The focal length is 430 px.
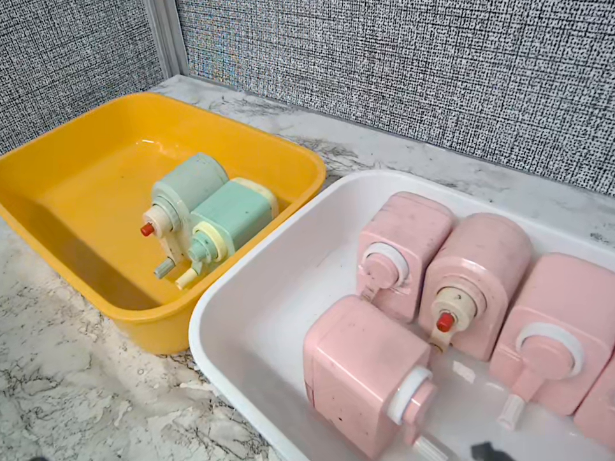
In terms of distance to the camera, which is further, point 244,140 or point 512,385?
point 244,140

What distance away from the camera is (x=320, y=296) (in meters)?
0.39

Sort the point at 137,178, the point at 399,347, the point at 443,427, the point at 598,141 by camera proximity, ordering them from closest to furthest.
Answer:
the point at 399,347 → the point at 443,427 → the point at 598,141 → the point at 137,178

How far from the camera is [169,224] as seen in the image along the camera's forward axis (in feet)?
1.26

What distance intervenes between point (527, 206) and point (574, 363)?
0.25 metres

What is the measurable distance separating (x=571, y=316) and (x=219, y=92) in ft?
2.11

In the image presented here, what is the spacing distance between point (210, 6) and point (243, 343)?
2.116ft

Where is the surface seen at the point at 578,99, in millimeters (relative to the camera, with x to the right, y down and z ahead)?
(291, -132, 502)

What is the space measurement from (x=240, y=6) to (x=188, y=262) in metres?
0.49

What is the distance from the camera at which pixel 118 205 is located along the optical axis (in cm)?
53.0

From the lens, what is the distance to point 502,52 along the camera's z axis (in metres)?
0.53

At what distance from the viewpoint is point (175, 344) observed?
33.7 centimetres

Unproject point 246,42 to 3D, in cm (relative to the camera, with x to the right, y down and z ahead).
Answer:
(-11.2, -30.9, 75.7)

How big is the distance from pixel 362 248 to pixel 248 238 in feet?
0.32

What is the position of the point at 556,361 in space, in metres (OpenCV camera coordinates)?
(0.148, 0.074, 0.273)

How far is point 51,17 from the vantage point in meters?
0.68

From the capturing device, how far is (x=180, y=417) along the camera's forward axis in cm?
32.3

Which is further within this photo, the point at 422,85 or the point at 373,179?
the point at 422,85

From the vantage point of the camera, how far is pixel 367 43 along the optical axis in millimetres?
622

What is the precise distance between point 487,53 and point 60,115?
698 millimetres

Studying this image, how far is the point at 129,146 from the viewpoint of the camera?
0.61 metres

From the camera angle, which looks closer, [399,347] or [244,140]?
[399,347]

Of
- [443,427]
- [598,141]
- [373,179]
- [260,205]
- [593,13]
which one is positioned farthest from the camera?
[598,141]
